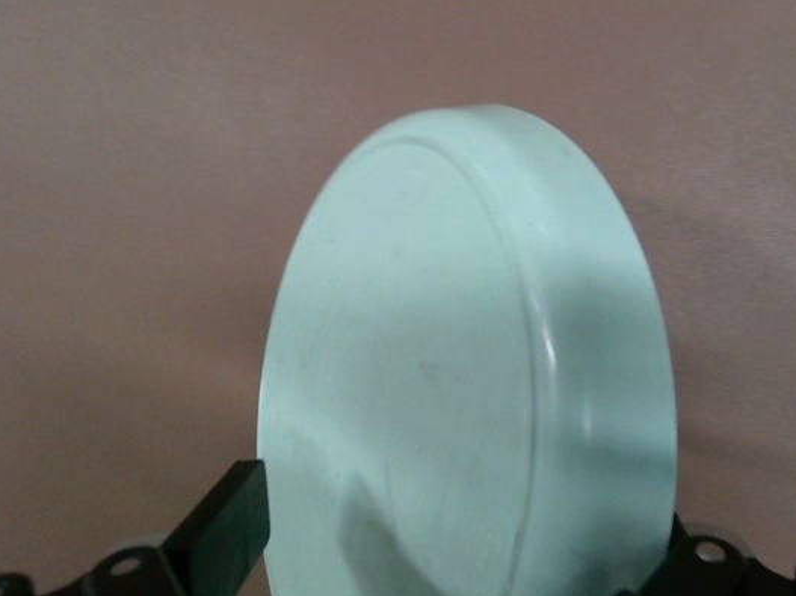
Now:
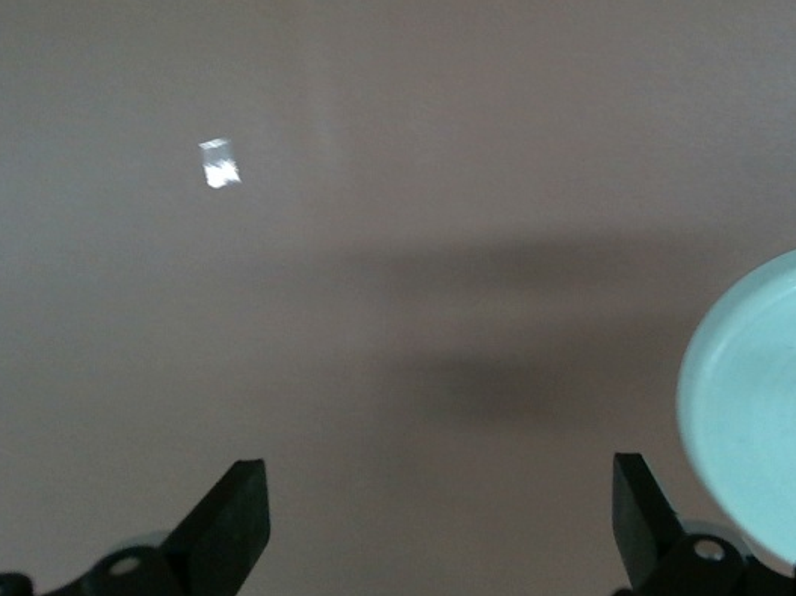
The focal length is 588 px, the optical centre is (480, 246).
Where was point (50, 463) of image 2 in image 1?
out of view
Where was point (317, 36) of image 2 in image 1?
out of view
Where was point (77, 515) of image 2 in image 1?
out of view
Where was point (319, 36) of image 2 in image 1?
out of view
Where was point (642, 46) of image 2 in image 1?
out of view
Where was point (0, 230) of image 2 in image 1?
out of view
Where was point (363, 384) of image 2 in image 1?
out of view
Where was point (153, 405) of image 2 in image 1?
out of view
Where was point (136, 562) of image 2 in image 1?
on the gripper
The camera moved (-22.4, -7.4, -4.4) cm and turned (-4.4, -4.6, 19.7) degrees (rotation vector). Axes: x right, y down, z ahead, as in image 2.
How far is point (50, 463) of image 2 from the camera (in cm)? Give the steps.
Same point in image 1: out of view, so can't triangulate
Depth by eye ≈ 48.6 cm
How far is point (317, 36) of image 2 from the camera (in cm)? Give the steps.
Same point in image 1: out of view, so can't triangulate
Depth by eye ≈ 35.8 cm
